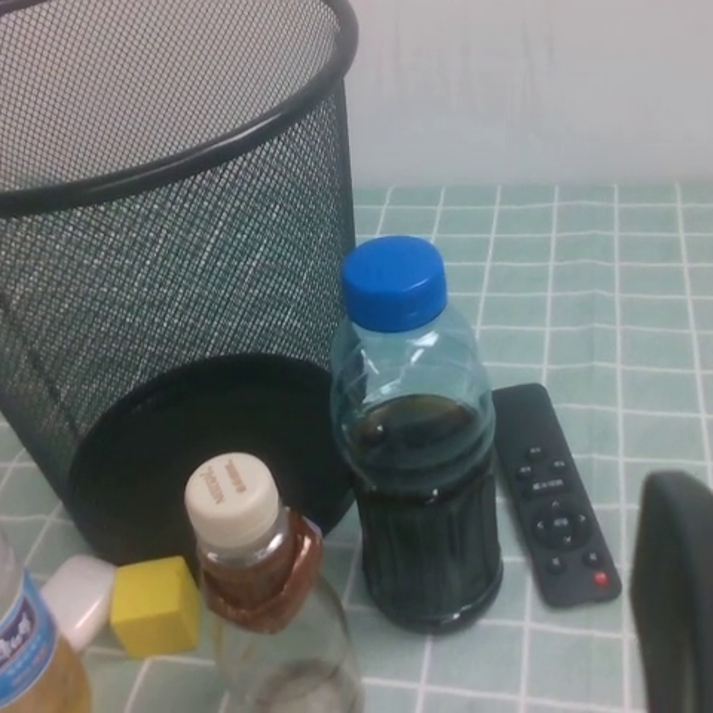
If the remote were nudged slightly rightward in the image, would it get farther sideways from the smaller bottle at [282, 649]?
Answer:
yes
With image x growing to the right, if the target is the remote and the gripper is at the smaller bottle at [282, 649], is the error (target x minus gripper x) negative or positive?
Answer:
positive
Trimming the image from the top edge downward, which of the beige cap at [230, 490] or the smaller bottle at [282, 649] stays visible longer?
Answer:
the smaller bottle
